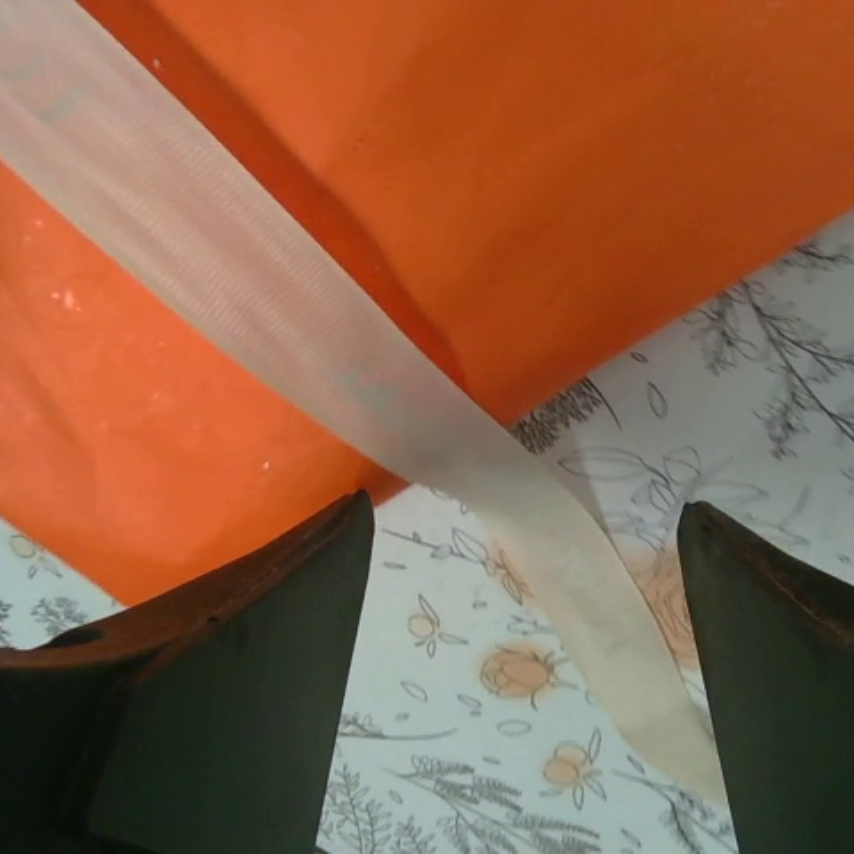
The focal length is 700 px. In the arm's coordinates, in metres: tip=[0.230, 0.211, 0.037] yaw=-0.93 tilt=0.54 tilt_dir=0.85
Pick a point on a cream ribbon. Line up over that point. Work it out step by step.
Cream ribbon: pixel (56, 96)
Going straight down, the gripper lands at: (532, 485)
Error right in the picture ≈ -0.067 m
Error up in the picture ≈ 0.079 m
Picture right, in the arm's axes = (cos(yaw), sin(yaw)) = (cos(-0.93), sin(-0.93)) = (0.598, -0.802)
Picture up, in the arm's axes = (-sin(yaw), cos(yaw)) = (0.802, 0.598)
Move = error right * picture right + error up * picture up = -0.067 * (0.598, -0.802) + 0.079 * (0.802, 0.598) = (0.023, 0.101) m
New position = tip + move = (0.230, 0.211) + (0.023, 0.101) = (0.253, 0.312) m
Distance to move = sqrt(0.023^2 + 0.101^2) = 0.104 m
Lined up to begin with (within 0.02 m)? 0.104 >= 0.02, so no
